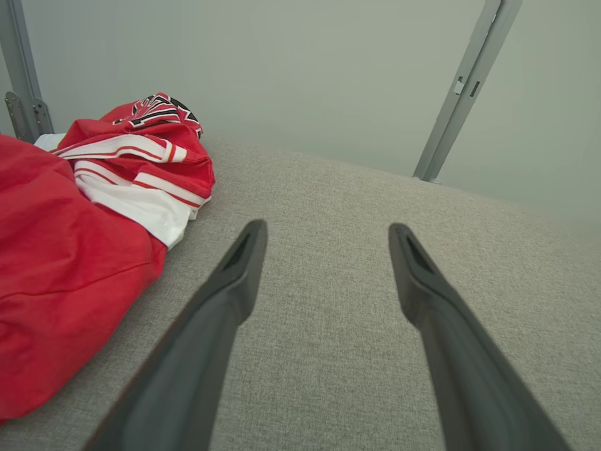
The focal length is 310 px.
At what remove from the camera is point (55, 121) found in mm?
737

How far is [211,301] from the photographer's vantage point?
7.7 cm

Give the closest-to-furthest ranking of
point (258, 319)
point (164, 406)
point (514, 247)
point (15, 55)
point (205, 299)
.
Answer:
point (164, 406), point (205, 299), point (258, 319), point (514, 247), point (15, 55)

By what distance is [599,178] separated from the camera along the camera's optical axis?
2.511 ft

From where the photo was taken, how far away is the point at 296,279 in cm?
25.9

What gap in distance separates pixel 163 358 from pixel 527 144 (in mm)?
938

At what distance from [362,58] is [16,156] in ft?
2.003

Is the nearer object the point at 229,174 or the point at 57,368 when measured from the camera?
the point at 57,368

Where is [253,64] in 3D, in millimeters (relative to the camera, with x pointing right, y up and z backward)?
(-101, 346, -643)

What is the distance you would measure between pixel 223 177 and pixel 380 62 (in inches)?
18.69

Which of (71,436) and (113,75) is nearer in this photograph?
(71,436)

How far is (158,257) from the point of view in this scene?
0.730ft

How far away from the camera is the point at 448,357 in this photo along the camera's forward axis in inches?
2.61

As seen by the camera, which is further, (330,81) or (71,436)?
(330,81)

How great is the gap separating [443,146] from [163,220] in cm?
73.0

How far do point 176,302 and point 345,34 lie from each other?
1.994 feet

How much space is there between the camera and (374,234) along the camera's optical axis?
32.5cm

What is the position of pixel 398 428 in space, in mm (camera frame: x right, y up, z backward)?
(62, -129, -189)

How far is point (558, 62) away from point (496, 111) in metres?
0.156

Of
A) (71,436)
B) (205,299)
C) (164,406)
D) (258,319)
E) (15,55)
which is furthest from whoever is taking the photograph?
(15,55)

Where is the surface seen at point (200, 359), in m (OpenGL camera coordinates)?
(-0.021, -0.029, -0.066)

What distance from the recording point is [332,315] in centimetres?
23.9

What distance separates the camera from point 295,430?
0.594 ft
